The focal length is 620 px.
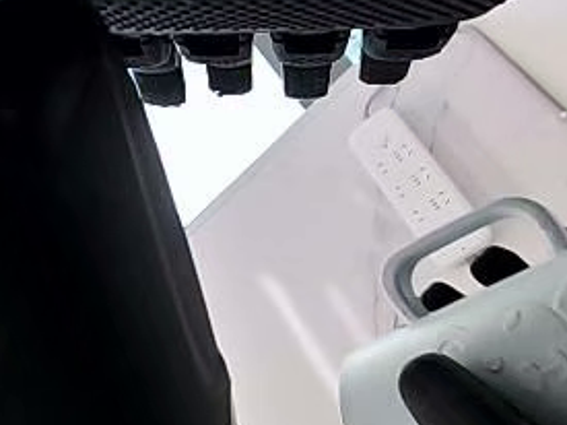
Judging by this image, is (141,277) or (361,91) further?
(361,91)

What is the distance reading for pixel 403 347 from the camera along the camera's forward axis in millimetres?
189

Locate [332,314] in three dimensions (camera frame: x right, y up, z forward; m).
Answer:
(0.061, -0.128, 0.786)

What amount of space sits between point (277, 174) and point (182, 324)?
816mm

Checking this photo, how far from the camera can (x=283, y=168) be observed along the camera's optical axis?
0.871 metres

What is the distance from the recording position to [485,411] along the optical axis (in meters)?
0.147

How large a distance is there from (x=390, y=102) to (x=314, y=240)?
20.2 cm

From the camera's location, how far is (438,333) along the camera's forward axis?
181 millimetres

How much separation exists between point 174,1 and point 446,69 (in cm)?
75.7

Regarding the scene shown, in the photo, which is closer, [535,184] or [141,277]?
[141,277]

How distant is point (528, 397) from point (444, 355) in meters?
0.021

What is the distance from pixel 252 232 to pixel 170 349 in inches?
32.25

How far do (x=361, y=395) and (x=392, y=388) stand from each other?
0.039ft

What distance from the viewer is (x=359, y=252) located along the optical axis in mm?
786

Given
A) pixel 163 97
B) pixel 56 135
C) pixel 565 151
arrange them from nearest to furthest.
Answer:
pixel 56 135, pixel 163 97, pixel 565 151

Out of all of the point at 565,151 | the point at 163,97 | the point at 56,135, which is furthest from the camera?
the point at 565,151

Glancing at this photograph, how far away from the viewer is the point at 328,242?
2.664ft

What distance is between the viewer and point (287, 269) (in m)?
0.835

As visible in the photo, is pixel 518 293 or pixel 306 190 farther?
pixel 306 190

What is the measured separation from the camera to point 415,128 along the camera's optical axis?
770mm

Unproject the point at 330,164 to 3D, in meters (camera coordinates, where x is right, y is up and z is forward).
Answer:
(0.062, 0.064, 0.834)

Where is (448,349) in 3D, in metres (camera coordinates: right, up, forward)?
(0.045, -0.037, 0.173)

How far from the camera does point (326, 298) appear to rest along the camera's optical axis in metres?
0.796
